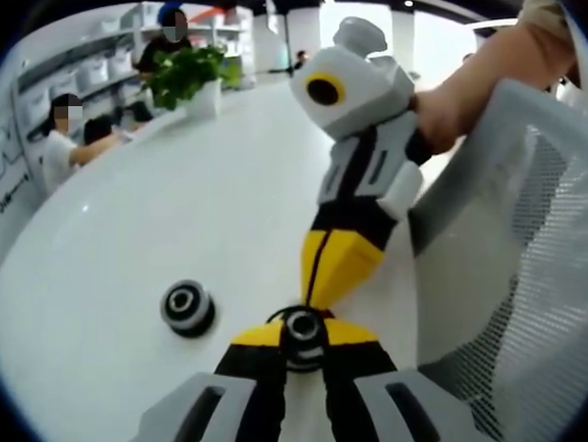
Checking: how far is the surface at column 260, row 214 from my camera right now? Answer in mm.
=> 234
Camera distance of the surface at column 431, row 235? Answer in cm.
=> 19.7
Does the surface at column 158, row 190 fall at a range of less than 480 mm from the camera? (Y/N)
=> Y.
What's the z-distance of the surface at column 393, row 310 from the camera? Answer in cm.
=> 14.0
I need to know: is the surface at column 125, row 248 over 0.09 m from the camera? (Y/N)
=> Y.
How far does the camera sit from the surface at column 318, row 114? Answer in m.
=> 0.145
